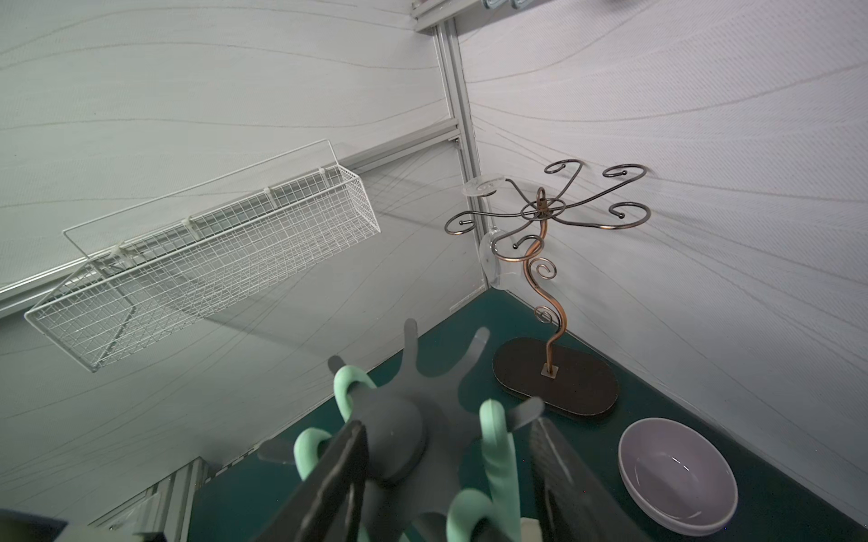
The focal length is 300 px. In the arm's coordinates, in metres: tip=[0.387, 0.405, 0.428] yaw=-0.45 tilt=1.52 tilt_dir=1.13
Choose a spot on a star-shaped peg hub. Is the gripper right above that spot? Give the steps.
Star-shaped peg hub: pixel (394, 436)
Spot straight below the gripper: (459, 477)
Error right in the image: about -0.021 m
Error up in the image: about 0.009 m
Image right, in the arm's axes = (cos(yaw), sin(yaw)) = (cos(-0.45), sin(-0.45)) = (0.900, -0.435)
Image up, in the arm's axes = (-sin(yaw), cos(yaw)) = (0.435, 0.900)
Move = error right * image right + error up * image up = -0.021 * (0.900, -0.435) + 0.009 * (0.435, 0.900) = (-0.015, 0.017) m
Goal = tip + move = (0.387, 0.405) + (-0.015, 0.017) = (0.372, 0.422) m
Length of the move = sqrt((-0.015)^2 + 0.017^2) = 0.023 m
Lined up (within 0.02 m)? 0.023 >= 0.02, so no
